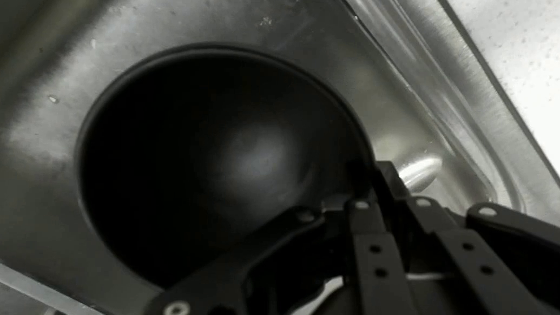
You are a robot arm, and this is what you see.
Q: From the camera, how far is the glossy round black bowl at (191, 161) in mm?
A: approximately 204 mm
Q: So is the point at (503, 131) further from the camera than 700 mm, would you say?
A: no
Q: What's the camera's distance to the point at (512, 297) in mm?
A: approximately 76 mm
